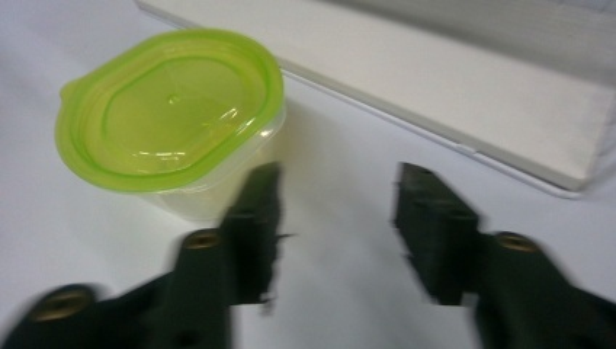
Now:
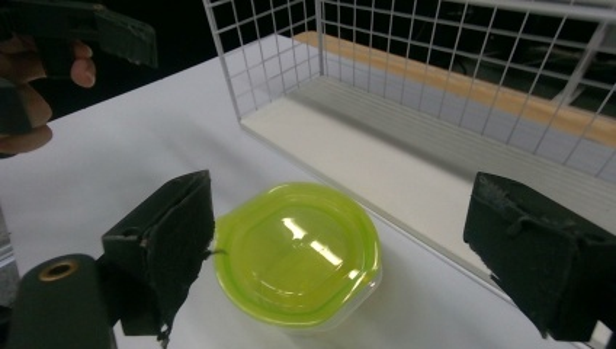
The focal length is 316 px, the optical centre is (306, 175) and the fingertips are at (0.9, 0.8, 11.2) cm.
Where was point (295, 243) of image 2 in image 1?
[173, 98]
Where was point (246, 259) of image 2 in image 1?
[107, 127]
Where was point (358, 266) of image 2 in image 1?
[253, 114]
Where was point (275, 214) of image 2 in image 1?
[149, 71]
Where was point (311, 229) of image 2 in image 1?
[196, 81]
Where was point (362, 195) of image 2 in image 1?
[281, 56]
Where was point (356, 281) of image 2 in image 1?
[245, 127]
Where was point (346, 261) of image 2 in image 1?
[238, 111]
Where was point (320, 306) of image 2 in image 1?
[194, 161]
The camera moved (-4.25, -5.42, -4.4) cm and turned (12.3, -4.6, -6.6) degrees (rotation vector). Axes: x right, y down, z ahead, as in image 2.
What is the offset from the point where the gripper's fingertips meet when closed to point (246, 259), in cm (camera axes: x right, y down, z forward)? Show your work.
Same point in image 1: (107, 127)
Lens distortion: small
Without the rotation = (107, 127) rotated by (-12.3, 4.6, 6.6) degrees = (146, 176)
Parallax in x = 146 - 246 = -100 px
Pixels from centre = 146 - 306 = -160 px
Depth = (focal length · move right - pixels from centre · move ahead) / parallax = (316 · (-4.25) - (-160) · (-4.4)) / (-100) = (-1343 - 704) / (-100) = -2047 / (-100) = 20.5 cm
Right of the camera = (x - centre x) · depth / focal length = (246 - 306) · 20.5 / 316 = -3.9 cm
Down from the camera = (y - centre y) · depth / focal length = (259 - 175) · 20.5 / 316 = 5.4 cm
Offset = (right, down, depth) - fingertips = (-3.9, 5.4, 20.5) - (0.9, 0.8, 11.2) = (-4.8, 4.6, 9.3) cm
Between the fingers? no
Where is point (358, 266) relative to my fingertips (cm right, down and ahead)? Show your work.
Same point in image 1: (253, 114)
Lens distortion: small
Without the rotation = (253, 114) rotated by (-12.3, 4.6, 6.6) degrees = (283, 179)
Parallax in y = 179 - 266 = -87 px
Pixels from centre = 179 - 175 = 4 px
Depth = (focal length · move down - pixels from centre · move ahead) / parallax = (316 · (-5.42) - 4 · (-4.4)) / (-87) = (-1712.72 - (-17.6)) / (-87) = -1695.12 / (-87) = 19.5 cm
Right of the camera = (x - centre x) · depth / focal length = (358 - 306) · 19.5 / 316 = 3.2 cm
Down from the camera = (y - centre y) · depth / focal length = (266 - 175) · 19.5 / 316 = 5.6 cm
Offset = (right, down, depth) - fingertips = (3.2, 5.6, 19.5) - (0.9, 0.8, 11.2) = (2.3, 4.8, 8.3) cm
Between the fingers? no
